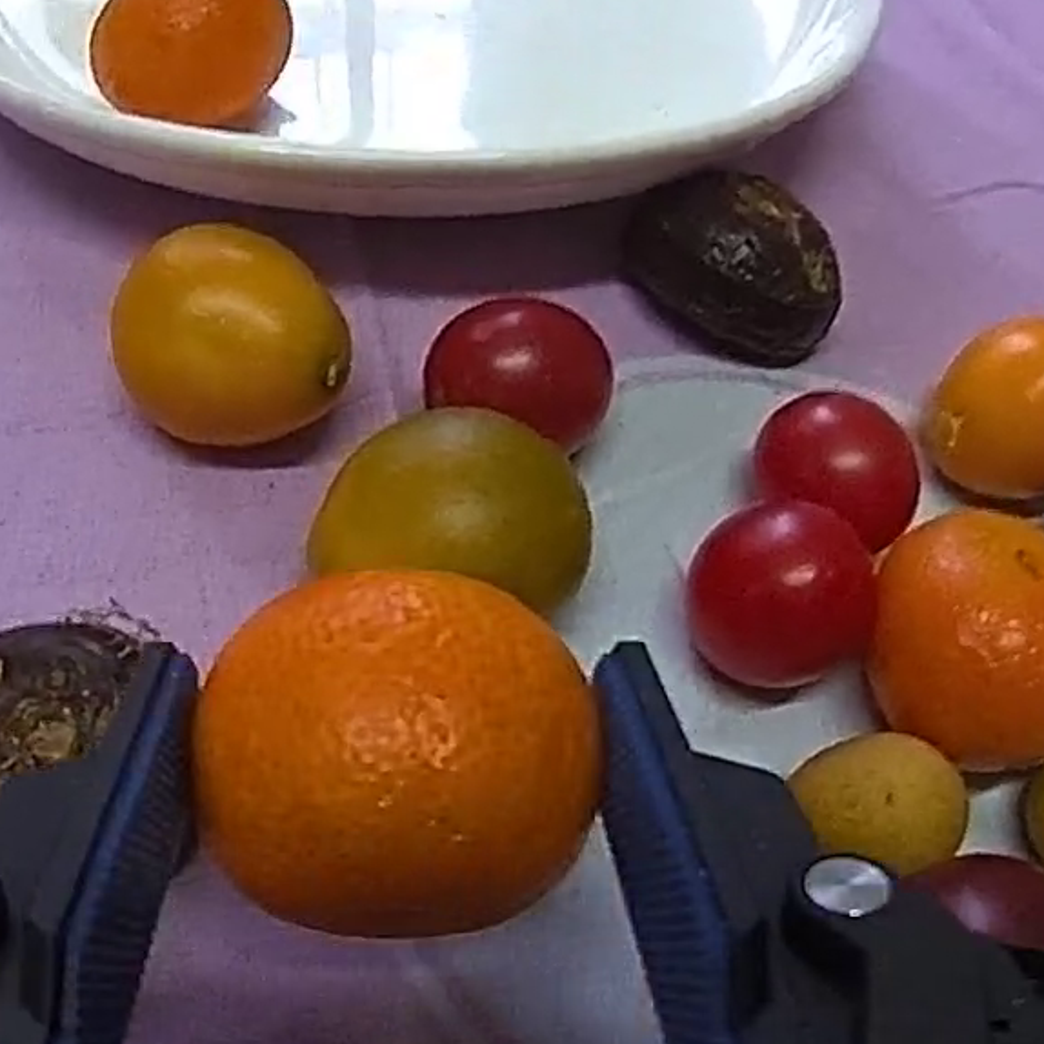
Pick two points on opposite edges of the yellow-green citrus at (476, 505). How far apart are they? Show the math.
Real size ≈ 3.8 cm
Edge pixels: (332, 480), (591, 526)
Apparent size = √((591 - 332)² + (526 - 480)²) = 263 px
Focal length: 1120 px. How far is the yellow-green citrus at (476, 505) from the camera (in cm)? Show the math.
Distance = focal length · real size / apparent size = 1120 · 3.8 / 263 = 16.2 cm
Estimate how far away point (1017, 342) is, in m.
0.184
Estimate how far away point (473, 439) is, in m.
0.160
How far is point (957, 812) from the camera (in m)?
0.136
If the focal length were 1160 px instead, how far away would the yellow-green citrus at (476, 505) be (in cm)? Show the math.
Distance = focal length · real size / apparent size = 1160 · 3.8 / 263 = 16.8 cm
